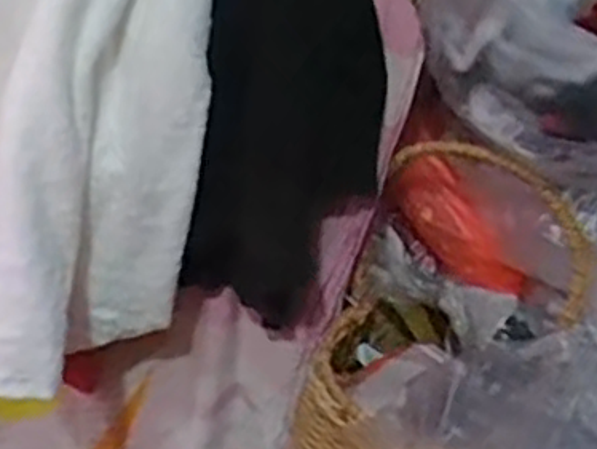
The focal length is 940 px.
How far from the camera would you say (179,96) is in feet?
2.085

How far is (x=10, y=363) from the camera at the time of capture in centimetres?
67.5

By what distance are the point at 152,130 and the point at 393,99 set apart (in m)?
0.177

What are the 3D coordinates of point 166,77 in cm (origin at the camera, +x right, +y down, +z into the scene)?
(-8.9, -9.9, 63.3)

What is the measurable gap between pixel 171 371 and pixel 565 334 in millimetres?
369

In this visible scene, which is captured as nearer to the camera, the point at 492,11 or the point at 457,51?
the point at 492,11

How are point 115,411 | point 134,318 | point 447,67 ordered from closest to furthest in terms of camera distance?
point 447,67, point 134,318, point 115,411

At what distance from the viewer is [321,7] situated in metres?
0.669

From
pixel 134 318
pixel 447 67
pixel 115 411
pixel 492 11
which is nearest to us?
pixel 492 11

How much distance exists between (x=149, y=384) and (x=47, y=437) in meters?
0.162

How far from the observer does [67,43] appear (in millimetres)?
613

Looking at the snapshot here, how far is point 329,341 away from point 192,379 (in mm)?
179

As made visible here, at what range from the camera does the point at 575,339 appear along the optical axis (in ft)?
2.353

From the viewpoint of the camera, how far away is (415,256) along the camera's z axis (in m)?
0.802

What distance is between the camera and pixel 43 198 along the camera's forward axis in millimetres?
647

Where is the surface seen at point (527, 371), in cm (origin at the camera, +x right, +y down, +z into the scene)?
(16.5, 10.6, 69.5)

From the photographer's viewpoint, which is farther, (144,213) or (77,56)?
(144,213)

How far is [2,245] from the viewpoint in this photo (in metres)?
0.656

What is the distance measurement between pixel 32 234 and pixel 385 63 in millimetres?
275

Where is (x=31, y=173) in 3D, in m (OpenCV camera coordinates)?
(-0.182, -0.035, 0.637)

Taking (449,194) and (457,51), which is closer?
(457,51)

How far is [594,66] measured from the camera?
601 mm

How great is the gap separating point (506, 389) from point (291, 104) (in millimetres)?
260
